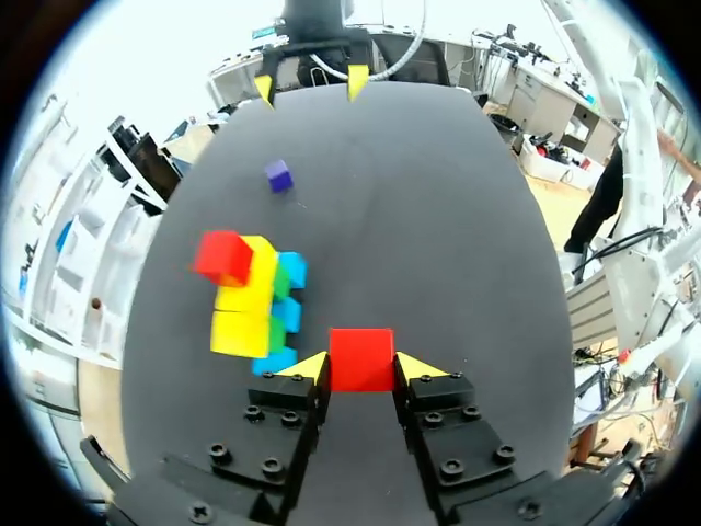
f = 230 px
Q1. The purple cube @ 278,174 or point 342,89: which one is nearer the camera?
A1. The purple cube @ 278,174

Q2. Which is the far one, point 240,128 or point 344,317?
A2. Point 240,128

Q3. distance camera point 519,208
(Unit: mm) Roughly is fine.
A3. 272 millimetres

